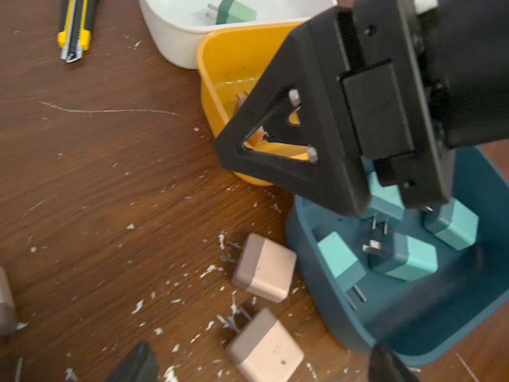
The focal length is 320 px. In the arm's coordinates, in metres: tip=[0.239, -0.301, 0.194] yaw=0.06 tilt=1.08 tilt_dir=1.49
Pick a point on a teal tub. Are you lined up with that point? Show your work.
Teal tub: pixel (417, 330)
Going straight down, the gripper lands at: (196, 379)
Offset right in the image: about 0.183 m
Offset up in the image: about 0.033 m
Image right, in the arm's axes = (cos(yaw), sin(yaw)) = (cos(0.06), sin(0.06)) = (0.998, 0.060)
Image up, in the arm's axes = (-sin(yaw), cos(yaw)) = (-0.060, 0.998)
Move = offset right * image right + offset up * image up = 0.183 * (0.998, 0.060) + 0.033 * (-0.060, 0.998) = (0.181, 0.044) m
Goal = tip + move = (0.239, -0.301) + (0.181, 0.044) = (0.420, -0.257) m
Distance to move = sqrt(0.181^2 + 0.044^2) = 0.186 m
Lined up (within 0.02 m)? 0.186 >= 0.02, so no
